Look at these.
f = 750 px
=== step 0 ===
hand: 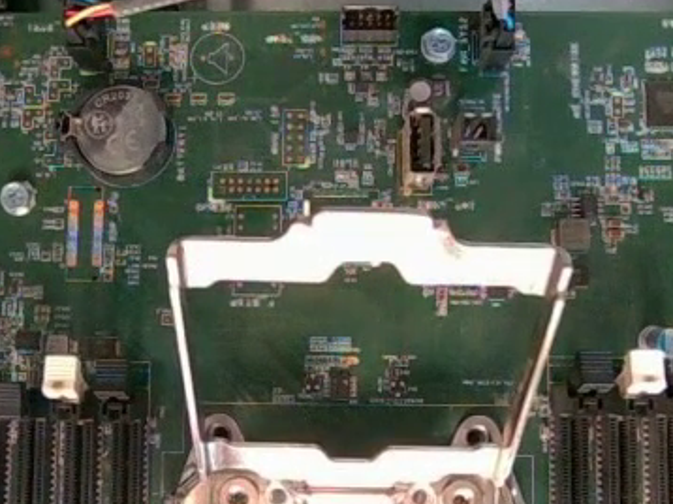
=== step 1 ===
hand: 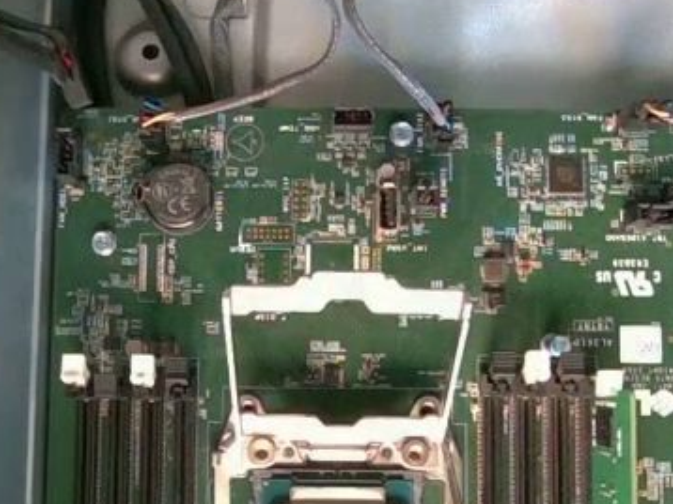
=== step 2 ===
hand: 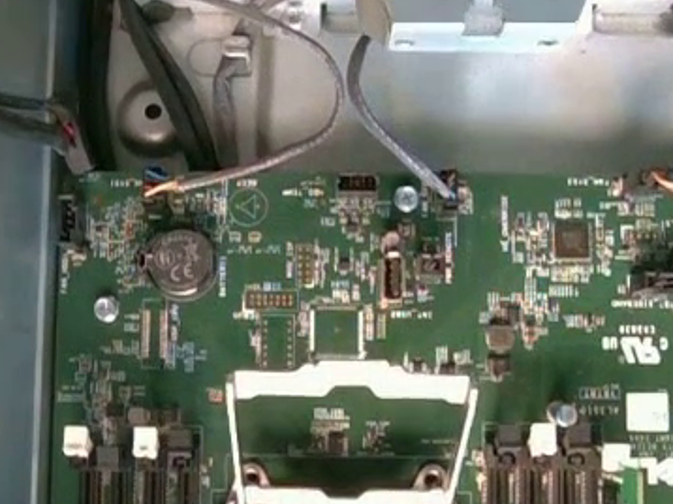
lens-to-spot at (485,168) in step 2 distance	25.6 centimeters
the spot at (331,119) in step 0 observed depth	17.0 centimeters
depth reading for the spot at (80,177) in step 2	23.8 centimeters
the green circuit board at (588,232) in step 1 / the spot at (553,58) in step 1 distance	6.4 centimeters
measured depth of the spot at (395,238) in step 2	22.5 centimeters
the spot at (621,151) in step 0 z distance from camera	17.0 centimeters
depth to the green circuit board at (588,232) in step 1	23.8 centimeters
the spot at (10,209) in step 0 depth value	16.5 centimeters
